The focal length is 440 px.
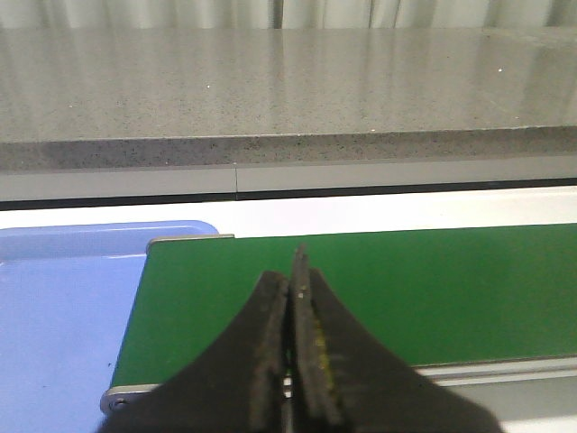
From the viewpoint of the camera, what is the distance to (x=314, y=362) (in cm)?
7.2

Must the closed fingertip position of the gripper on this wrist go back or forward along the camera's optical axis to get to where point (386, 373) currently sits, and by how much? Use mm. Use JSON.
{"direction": "back", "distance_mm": 51}

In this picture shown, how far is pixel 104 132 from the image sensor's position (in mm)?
542

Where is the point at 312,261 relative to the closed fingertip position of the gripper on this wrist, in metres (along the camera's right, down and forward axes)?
(0.020, 0.021, 0.265)

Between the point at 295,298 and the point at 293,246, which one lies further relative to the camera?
the point at 293,246

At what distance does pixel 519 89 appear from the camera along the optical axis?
0.714 meters

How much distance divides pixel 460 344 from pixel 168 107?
477 mm

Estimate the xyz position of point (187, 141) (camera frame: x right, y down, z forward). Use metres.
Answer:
(-0.122, -0.069, 0.539)

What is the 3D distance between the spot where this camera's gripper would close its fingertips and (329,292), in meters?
0.024

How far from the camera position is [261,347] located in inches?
2.95

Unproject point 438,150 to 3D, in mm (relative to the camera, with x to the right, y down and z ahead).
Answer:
(194, -63, 580)

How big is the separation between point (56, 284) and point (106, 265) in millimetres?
49

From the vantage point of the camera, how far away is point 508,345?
0.309 meters

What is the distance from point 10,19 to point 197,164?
0.789 meters

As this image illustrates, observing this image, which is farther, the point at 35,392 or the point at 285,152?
the point at 285,152

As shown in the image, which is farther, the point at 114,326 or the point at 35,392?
the point at 114,326

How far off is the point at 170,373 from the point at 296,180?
1.136 feet

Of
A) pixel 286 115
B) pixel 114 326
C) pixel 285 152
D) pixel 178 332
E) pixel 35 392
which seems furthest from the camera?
pixel 286 115

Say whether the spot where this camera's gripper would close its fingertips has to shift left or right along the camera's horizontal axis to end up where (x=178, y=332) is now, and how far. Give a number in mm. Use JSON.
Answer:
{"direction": "left", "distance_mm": 77}

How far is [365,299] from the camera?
1.133 ft

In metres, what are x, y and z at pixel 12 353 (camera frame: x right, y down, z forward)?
(-0.232, 0.129, 0.375)

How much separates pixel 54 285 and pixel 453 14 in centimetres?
108.6

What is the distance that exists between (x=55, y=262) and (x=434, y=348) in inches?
15.20

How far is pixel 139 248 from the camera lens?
0.484 meters

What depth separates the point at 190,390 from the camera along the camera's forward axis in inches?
2.41

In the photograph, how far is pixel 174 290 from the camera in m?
0.347

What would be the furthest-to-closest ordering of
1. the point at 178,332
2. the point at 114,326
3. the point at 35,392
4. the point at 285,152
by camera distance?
1. the point at 285,152
2. the point at 114,326
3. the point at 35,392
4. the point at 178,332
